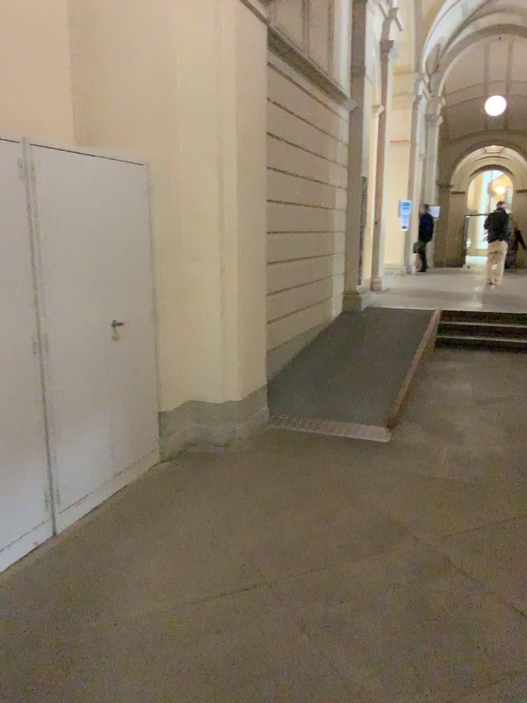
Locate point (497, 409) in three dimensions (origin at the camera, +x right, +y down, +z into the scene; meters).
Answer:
(1.93, 0.50, 4.86)

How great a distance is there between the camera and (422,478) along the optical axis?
3602 millimetres

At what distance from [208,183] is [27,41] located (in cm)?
126

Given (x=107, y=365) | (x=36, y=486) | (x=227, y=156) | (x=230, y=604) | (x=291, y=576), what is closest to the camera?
(x=230, y=604)

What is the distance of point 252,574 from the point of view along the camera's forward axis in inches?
102

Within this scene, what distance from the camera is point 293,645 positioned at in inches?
84.4

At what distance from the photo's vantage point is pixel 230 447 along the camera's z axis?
403 centimetres

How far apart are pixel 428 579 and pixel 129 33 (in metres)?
3.31

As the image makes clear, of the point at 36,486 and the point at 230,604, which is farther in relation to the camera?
the point at 36,486

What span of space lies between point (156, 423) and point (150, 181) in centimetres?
153

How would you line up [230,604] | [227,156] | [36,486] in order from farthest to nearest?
[227,156] → [36,486] → [230,604]

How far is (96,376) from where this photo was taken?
124 inches

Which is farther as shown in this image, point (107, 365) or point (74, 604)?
point (107, 365)

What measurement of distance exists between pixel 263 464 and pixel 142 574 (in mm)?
1362

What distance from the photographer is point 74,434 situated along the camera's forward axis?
9.84ft

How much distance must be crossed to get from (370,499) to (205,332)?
5.02ft

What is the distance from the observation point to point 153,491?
3400mm

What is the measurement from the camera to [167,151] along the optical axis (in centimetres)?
360

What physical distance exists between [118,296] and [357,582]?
1949 mm

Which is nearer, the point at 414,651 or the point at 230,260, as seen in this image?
the point at 414,651

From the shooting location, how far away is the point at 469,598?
2.42 metres

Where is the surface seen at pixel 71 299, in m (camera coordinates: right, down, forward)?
(-0.96, -0.25, 2.91)

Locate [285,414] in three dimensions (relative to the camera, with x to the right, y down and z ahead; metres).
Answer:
(0.17, 0.52, 4.67)
